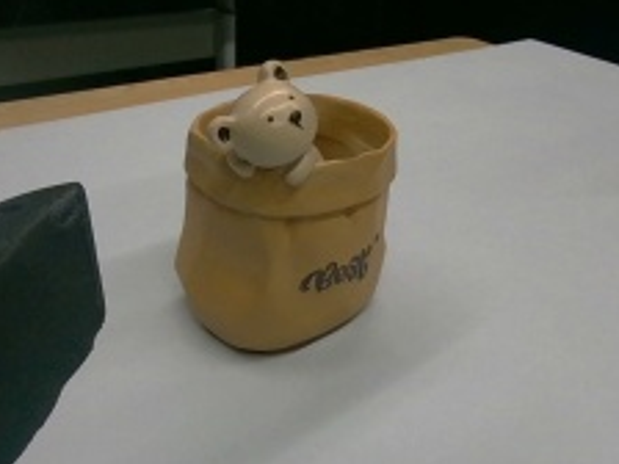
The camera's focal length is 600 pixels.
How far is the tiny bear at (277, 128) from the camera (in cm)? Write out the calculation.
Real span ≈ 3.1 cm
Edges: (239, 171), (306, 97)
Span in pixels = √((306 − 239)² + (171 − 97)²) = 100 px
Depth = focal length × real span / span in pixels = 600 × 3.1 / 100 = 18.6 cm
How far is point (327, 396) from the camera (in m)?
0.214
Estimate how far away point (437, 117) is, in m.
0.479
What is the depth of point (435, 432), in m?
0.205
